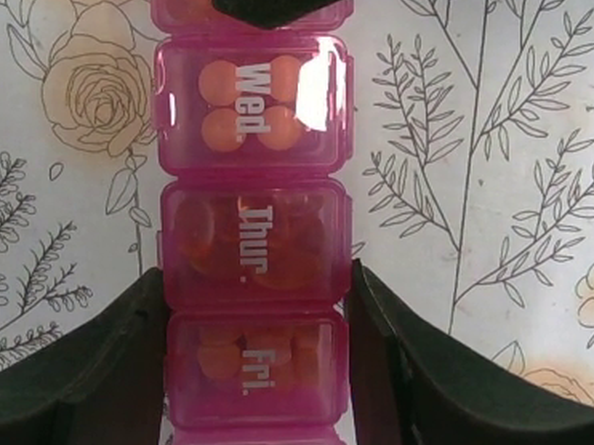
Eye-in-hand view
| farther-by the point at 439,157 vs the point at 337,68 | 2.9 cm. |
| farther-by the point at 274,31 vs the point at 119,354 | 2.8 cm. |
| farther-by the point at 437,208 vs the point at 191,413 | 2.0 cm. |
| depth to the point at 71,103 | 14.2 cm. |
